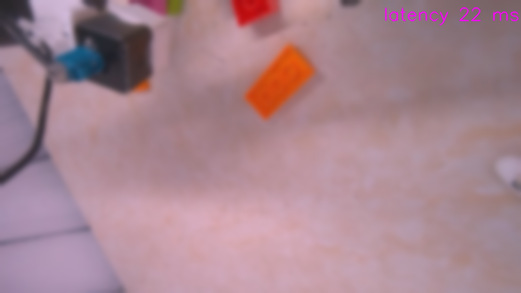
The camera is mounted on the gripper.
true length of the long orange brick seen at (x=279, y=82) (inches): 2.5
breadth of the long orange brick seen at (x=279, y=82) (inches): 1.2
